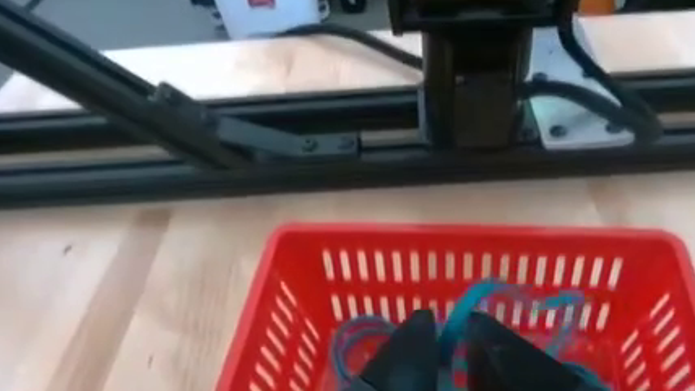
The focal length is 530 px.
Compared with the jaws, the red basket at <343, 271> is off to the left.
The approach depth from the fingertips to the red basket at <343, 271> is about 108 mm.
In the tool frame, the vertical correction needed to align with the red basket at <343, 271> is 35 mm down.
